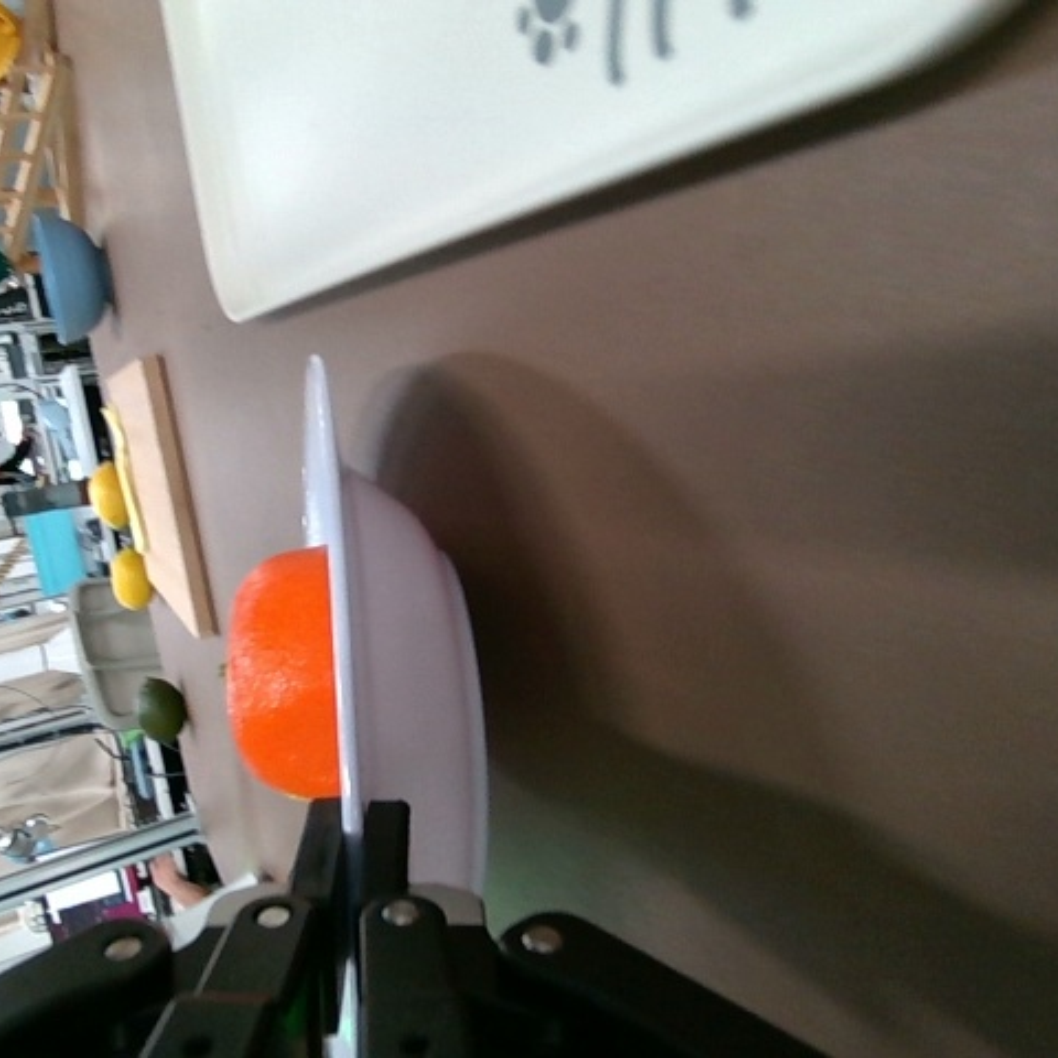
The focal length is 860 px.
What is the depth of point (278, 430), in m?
0.415
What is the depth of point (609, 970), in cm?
10.2
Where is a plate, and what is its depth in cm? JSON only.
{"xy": [404, 649], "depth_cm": 17.5}
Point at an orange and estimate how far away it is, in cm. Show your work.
Position in the image: (283, 627)
Opposite edges: (274, 556), (285, 791)
Span in pixels = sqrt((285 - 274)**2 + (791 - 556)**2) = 235 px
Real span ~ 6.1 cm
Depth = focal length * real span / span in pixels = 860 * 6.1 / 235 = 22.3 cm
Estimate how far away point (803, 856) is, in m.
0.152
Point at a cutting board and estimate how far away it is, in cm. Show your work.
Position in the image: (135, 391)
Opposite edges: (131, 362), (187, 630)
Span in pixels = sqrt((187 - 131)**2 + (630 - 362)**2) = 274 px
Real span ~ 24.6 cm
Depth = focal length * real span / span in pixels = 860 * 24.6 / 274 = 77.2 cm
